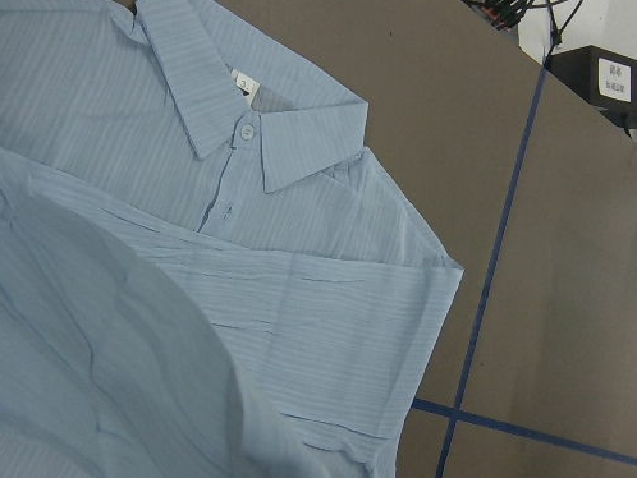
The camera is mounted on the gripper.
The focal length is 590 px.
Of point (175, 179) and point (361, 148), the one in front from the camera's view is point (175, 179).
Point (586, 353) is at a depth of 75 cm.
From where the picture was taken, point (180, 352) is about 24 cm away.
